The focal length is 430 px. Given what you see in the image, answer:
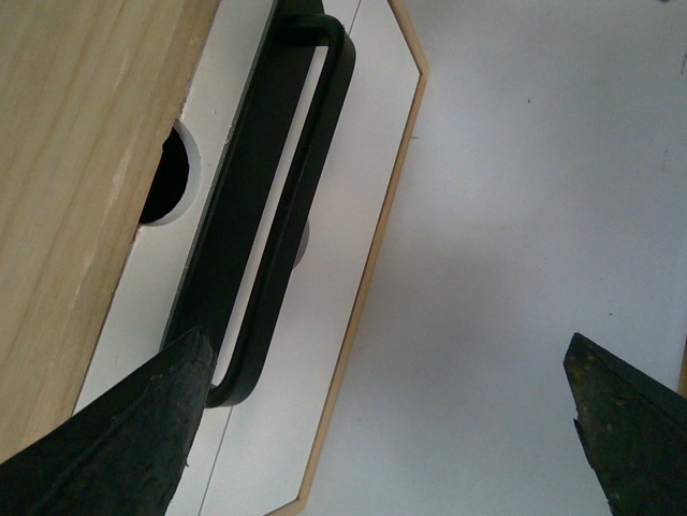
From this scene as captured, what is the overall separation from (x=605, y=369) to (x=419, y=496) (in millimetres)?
222

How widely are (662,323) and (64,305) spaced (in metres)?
0.280

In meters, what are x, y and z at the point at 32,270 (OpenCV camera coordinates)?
(-0.110, 0.002, 0.151)

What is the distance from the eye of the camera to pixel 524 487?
0.799ft

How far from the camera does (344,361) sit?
30.7 cm

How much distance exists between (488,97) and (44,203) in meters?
0.284

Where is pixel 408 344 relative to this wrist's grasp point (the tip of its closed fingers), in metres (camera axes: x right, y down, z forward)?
(0.035, 0.037, 0.194)

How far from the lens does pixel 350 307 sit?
0.300m

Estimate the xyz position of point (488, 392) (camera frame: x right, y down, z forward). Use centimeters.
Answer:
(9.0, 8.0, 26.4)

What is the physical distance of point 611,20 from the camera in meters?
0.283

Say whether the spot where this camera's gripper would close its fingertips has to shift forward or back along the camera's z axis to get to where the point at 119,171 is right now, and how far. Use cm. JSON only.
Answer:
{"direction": "forward", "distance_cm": 2.8}

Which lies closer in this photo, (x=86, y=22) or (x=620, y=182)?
(x=86, y=22)

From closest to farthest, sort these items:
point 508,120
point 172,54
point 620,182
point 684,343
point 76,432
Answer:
point 76,432
point 172,54
point 684,343
point 620,182
point 508,120

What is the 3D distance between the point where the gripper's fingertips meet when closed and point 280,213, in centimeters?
7.3

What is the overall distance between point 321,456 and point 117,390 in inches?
10.20

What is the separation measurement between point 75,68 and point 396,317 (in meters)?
0.230

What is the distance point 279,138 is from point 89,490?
14.7 cm

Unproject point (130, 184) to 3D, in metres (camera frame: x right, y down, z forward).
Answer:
(-0.066, -0.025, 0.132)

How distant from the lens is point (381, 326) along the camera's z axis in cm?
30.7

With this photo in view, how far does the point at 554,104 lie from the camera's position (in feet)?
0.940

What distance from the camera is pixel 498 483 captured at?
25.0 cm

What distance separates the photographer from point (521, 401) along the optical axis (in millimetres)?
254

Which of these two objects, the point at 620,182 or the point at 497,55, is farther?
the point at 497,55

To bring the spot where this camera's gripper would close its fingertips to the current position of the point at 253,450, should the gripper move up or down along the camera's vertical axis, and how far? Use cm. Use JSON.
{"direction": "down", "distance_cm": 8.4}

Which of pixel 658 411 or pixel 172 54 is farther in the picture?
pixel 172 54

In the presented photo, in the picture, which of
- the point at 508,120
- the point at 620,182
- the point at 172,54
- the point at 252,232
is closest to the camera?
the point at 172,54

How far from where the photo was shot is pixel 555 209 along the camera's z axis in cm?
27.1
